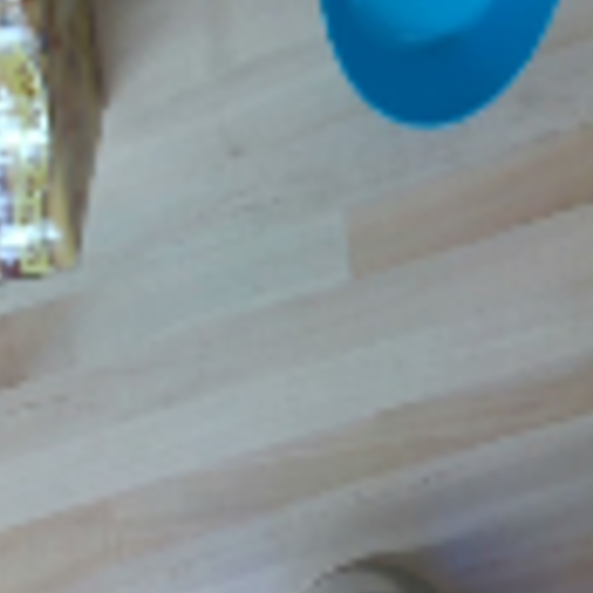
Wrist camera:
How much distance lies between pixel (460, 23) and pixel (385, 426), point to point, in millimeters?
~192 millimeters.
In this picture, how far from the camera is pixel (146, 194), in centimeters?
~46.1 centimeters.
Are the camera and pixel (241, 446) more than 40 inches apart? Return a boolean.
False
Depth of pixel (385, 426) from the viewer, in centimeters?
~53.2 centimeters.
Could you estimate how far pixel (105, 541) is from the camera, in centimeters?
~54.8 centimeters.
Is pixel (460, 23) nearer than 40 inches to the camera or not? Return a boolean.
True
